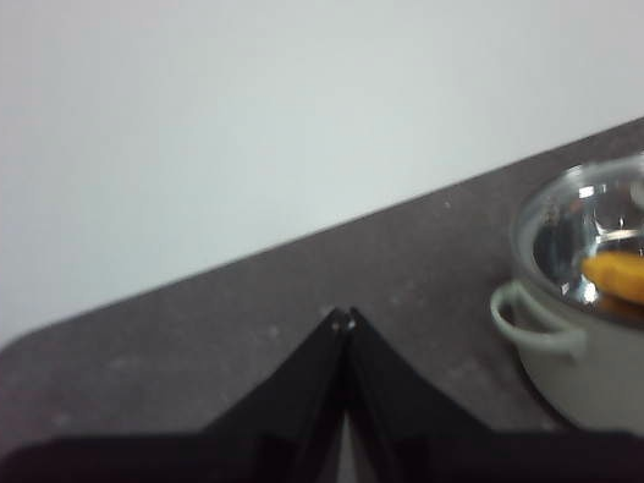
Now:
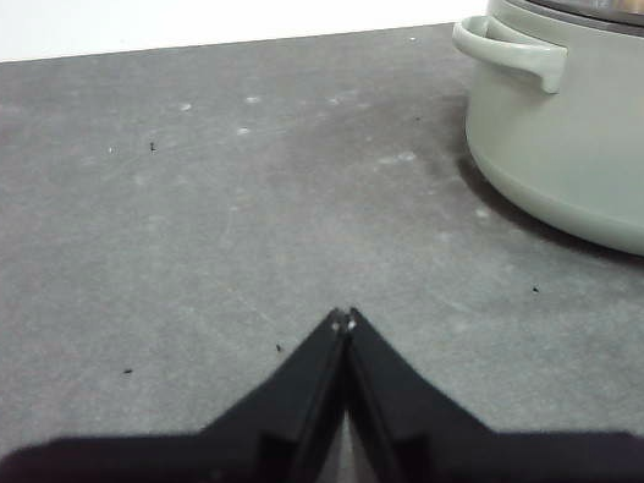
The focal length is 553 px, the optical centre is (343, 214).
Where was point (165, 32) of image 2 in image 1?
[239, 245]
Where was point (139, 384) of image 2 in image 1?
out of view
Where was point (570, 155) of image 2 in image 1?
[608, 403]
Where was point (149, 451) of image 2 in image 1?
on the gripper
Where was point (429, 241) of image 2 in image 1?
hidden
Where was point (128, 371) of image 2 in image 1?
out of view
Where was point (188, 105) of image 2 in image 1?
[277, 330]
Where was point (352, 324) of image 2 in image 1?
on the gripper
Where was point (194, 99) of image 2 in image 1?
[280, 321]
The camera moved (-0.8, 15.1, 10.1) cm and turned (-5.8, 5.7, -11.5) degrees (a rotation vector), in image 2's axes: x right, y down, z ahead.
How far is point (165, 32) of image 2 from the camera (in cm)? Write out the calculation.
Same point in image 1: (239, 245)
Lens distortion: small
Corrected for the turn = (239, 245) rotated by (5.8, -5.7, 11.5) degrees = (182, 162)
Disparity in y = 162 - 32 = 130 px
Pixels from centre = 162 - 214 = -52 px
Depth = (focal length * move down - pixels from centre * move ahead) / disparity = (553 * 15.1 - (-52) * 10.1) / 130 = (8350.3 - (-525.2)) / 130 = 8875.5 / 130 = 68.3 cm
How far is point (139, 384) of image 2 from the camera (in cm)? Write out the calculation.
Same point in image 1: out of view, so can't triangulate
Depth by eye ~ 26.2 cm
